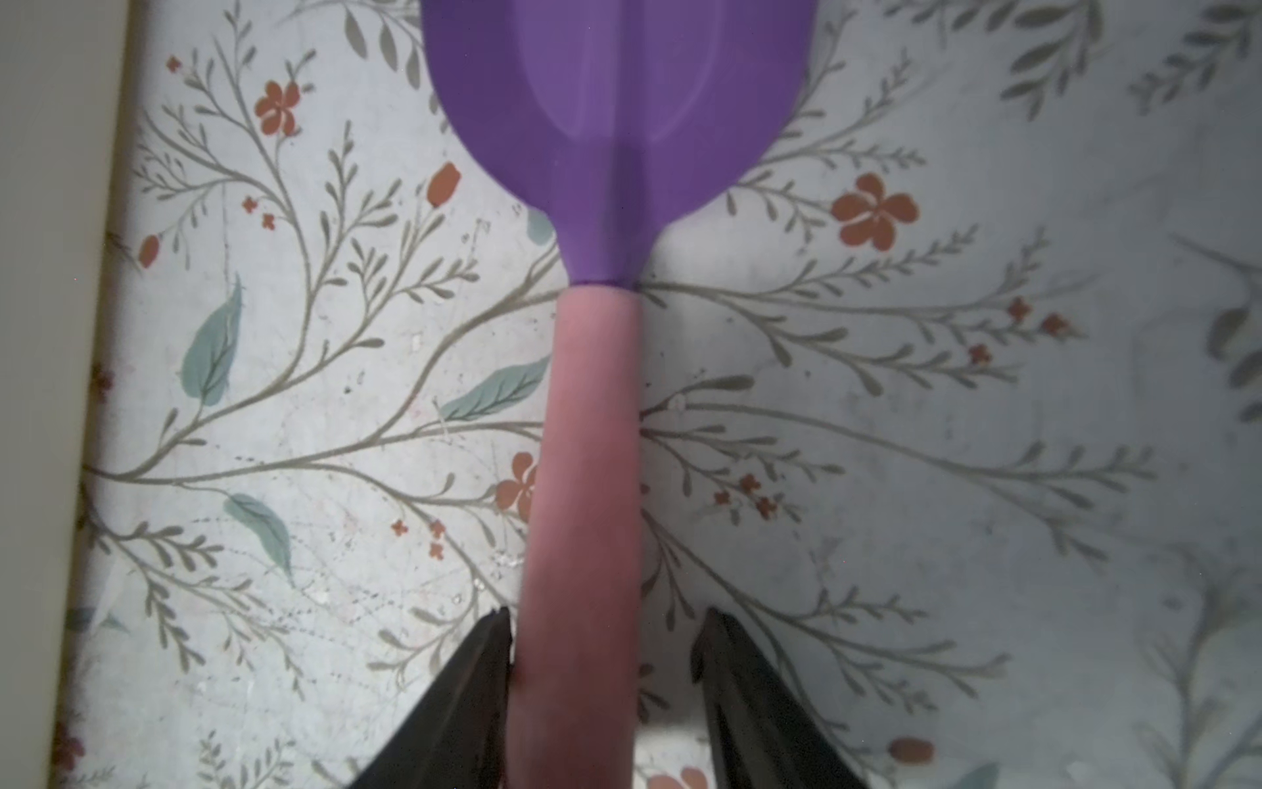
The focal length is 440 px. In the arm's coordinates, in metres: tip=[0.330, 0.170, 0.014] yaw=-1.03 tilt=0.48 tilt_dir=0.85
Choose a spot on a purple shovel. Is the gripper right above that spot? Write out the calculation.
Purple shovel: pixel (615, 105)
Spot straight below the gripper: (614, 639)
Error right in the picture ≈ -0.001 m
Error up in the picture ≈ 0.105 m
Picture right, in the arm's axes = (cos(yaw), sin(yaw)) = (cos(-1.03), sin(-1.03)) = (0.515, -0.857)
Picture up, in the arm's axes = (-sin(yaw), cos(yaw)) = (0.857, 0.515)
Move = error right * picture right + error up * picture up = -0.001 * (0.515, -0.857) + 0.105 * (0.857, 0.515) = (0.089, 0.055) m
Goal = tip + move = (0.330, 0.170) + (0.089, 0.055) = (0.419, 0.225) m
Length of the move = sqrt(0.089^2 + 0.055^2) = 0.105 m
Lined up (within 0.02 m)? 0.105 >= 0.02, so no
